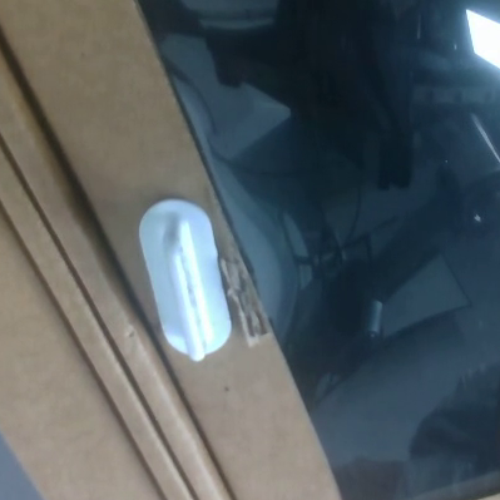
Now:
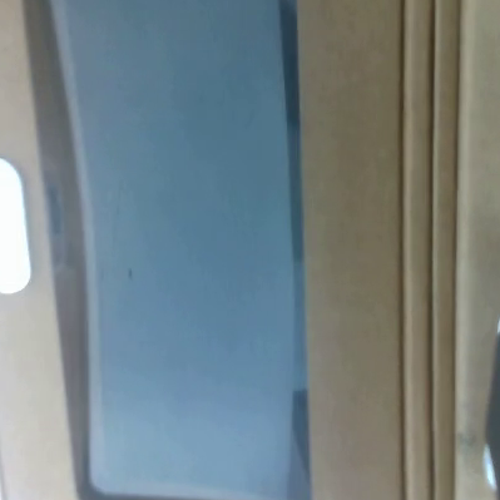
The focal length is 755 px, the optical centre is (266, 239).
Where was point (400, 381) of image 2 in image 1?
out of view
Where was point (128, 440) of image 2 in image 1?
out of view
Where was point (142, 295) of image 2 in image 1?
out of view
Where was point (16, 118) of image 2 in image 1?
out of view
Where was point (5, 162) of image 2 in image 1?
out of view
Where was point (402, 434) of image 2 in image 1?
out of view
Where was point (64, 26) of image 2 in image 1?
out of view
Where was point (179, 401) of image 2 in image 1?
out of view
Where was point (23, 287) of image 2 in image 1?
out of view
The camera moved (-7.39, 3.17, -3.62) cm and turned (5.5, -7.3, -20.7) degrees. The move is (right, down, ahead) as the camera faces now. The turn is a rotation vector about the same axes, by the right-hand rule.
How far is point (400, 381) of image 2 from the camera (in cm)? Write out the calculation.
Same point in image 1: out of view, so can't triangulate
Depth by eye ≈ 13.9 cm
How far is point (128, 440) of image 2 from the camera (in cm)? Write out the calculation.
Same point in image 1: out of view, so can't triangulate
Depth by eye ≈ 15.2 cm
